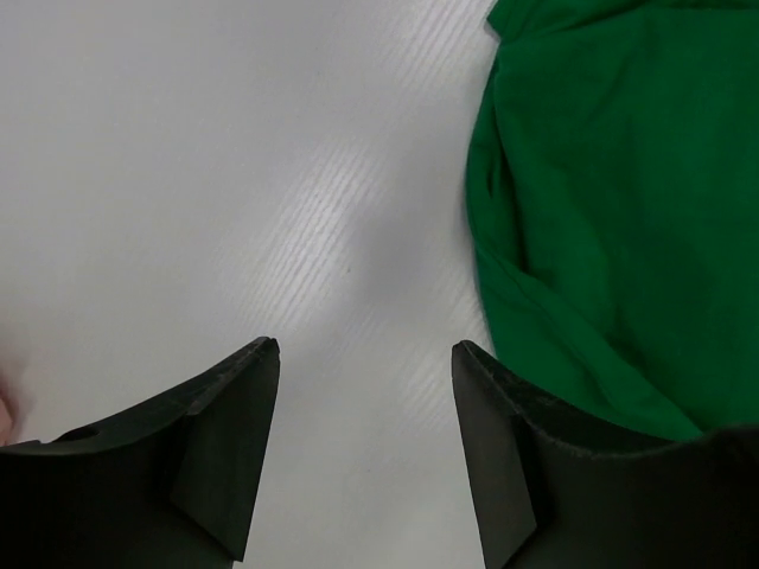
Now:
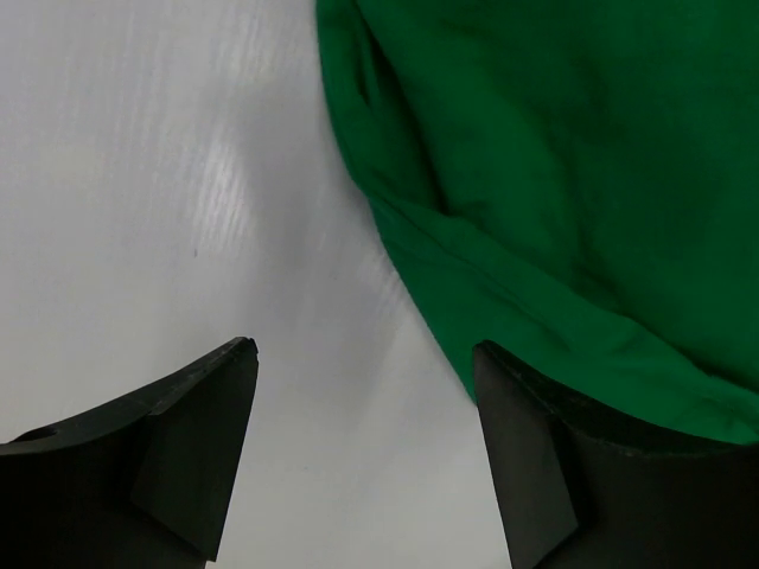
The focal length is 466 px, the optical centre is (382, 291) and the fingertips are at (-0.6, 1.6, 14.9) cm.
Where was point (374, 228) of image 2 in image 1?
[473, 277]
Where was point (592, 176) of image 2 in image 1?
[629, 268]
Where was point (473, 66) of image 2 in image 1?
[561, 186]
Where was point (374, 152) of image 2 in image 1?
[488, 224]
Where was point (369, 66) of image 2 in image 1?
[497, 174]
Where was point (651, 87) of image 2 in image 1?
[673, 214]
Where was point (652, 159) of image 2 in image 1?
[671, 260]
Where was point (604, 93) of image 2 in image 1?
[643, 214]
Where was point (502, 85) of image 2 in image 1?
[577, 200]
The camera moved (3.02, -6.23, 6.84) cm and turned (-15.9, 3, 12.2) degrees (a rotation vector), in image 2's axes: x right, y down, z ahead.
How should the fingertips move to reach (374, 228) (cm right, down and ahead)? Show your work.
Same point in image 1: (473, 277)
Lens distortion: small
Without the rotation = (473, 277) rotated by (15.9, -3, -12.2) degrees = (433, 127)
Shift in y = 127 − 228 = -101 px
Pixels from centre = 127 − 291 = -164 px
Depth = (focal length × move down − pixels from centre × move ahead) / shift = (466 × (-6.23) − (-164) × 6.84) / (-101) = (-2903.18 − (-1121.76)) / (-101) = -1781.42 / (-101) = 17.6 cm
Right of the camera = (x − centre x) × depth / focal length = (374 − 382) × 17.6 / 466 = -0.3 cm
Down from the camera = (y − centre y) × depth / focal length = (228 − 291) × 17.6 / 466 = -2.4 cm
Offset = (right, down, depth) − fingertips = (-0.3, -2.4, 17.6) − (-0.6, 1.6, 14.9) = (0.3, -4.0, 2.7) cm
Between the fingers? no
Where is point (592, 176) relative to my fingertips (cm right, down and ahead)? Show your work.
Same point in image 1: (629, 268)
Lens distortion: small
Without the rotation = (629, 268) rotated by (15.9, -3, -12.2) degrees = (590, 83)
Shift in y = 83 − 176 = -93 px
Pixels from centre = 83 − 291 = -208 px
Depth = (focal length × move down − pixels from centre × move ahead) / shift = (466 × (-6.23) − (-208) × 6.84) / (-93) = (-2903.18 − (-1422.72)) / (-93) = -1480.46 / (-93) = 15.9 cm
Right of the camera = (x − centre x) × depth / focal length = (592 − 382) × 15.9 / 466 = 7.2 cm
Down from the camera = (y − centre y) × depth / focal length = (176 − 291) × 15.9 / 466 = -3.9 cm
Offset = (right, down, depth) − fingertips = (7.2, -3.9, 15.9) − (-0.6, 1.6, 14.9) = (7.8, -5.5, 1.0) cm
Between the fingers? no
